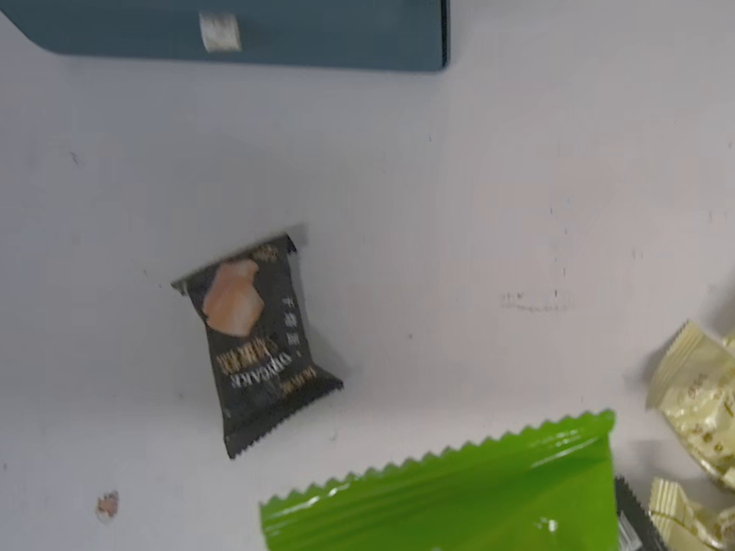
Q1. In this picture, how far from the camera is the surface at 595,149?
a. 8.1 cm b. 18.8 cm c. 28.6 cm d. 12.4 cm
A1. c.

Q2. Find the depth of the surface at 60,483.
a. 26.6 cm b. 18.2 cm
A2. a.

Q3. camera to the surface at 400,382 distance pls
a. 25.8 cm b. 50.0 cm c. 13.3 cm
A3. a.

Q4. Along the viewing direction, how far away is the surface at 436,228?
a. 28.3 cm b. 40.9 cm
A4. a.

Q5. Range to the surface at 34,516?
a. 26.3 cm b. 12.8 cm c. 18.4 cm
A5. a.

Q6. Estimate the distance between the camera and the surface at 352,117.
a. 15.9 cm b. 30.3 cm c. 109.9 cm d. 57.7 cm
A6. b.

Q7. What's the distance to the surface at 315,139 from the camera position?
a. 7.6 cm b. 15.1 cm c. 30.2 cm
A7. c.

